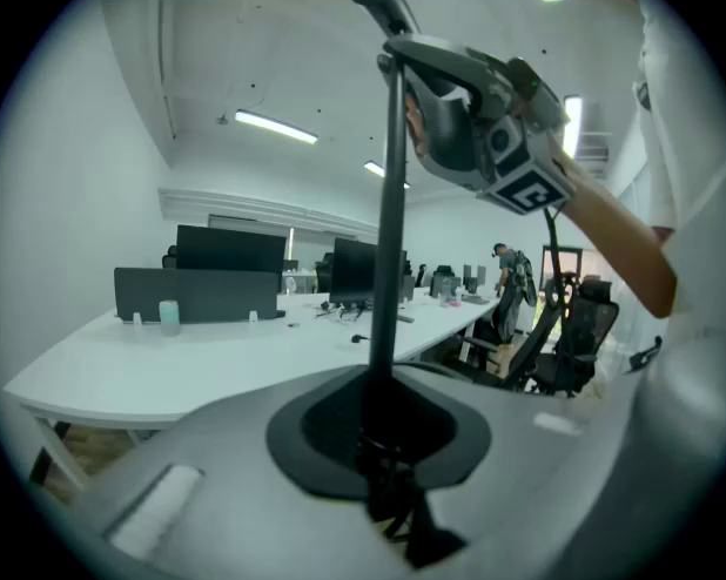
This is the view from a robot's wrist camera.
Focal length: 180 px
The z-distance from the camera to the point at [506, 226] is 280.1 centimetres.
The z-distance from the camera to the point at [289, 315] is 101.6 centimetres.
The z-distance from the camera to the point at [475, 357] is 194.5 centimetres.
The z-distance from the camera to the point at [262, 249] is 97.4 centimetres.
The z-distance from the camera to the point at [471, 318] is 123.3 centimetres.
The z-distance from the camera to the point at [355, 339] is 69.0 centimetres.
